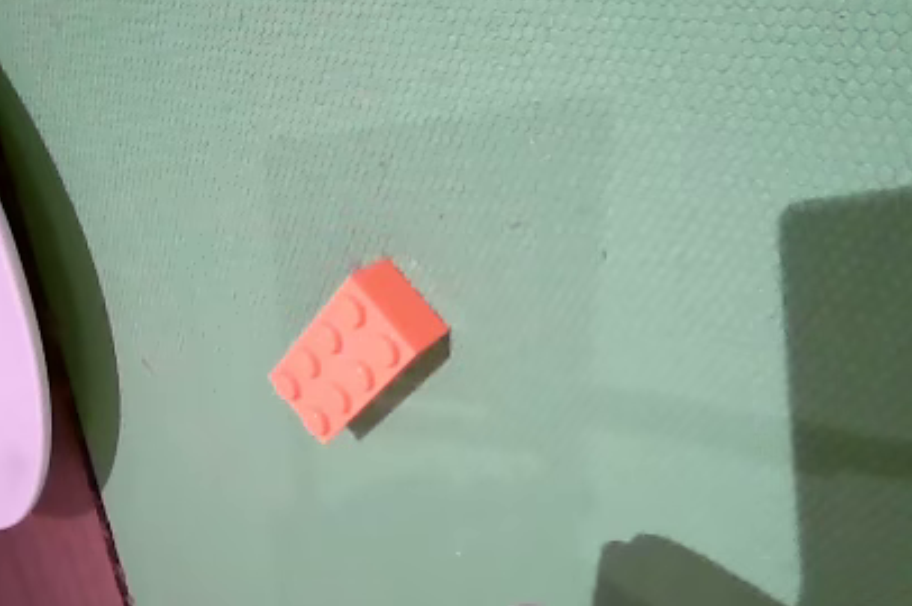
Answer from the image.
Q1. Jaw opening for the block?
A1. 18 millimeters

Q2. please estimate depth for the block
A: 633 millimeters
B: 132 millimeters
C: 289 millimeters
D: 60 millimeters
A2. B

